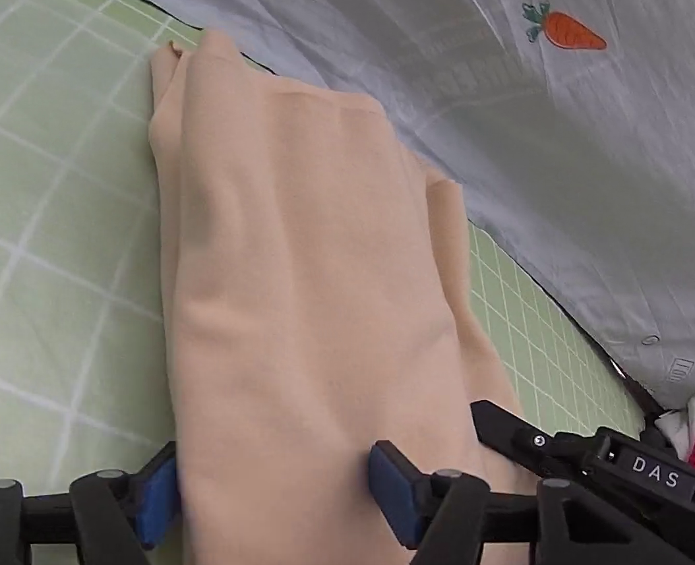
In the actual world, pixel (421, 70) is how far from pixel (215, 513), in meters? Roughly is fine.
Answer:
0.35 m
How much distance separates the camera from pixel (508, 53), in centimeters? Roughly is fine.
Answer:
34 cm
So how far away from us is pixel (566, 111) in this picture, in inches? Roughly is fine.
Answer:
15 in
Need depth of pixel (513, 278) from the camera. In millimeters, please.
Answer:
477 mm
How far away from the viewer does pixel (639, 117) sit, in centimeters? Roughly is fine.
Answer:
36 cm
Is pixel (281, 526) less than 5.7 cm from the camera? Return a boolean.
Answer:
false
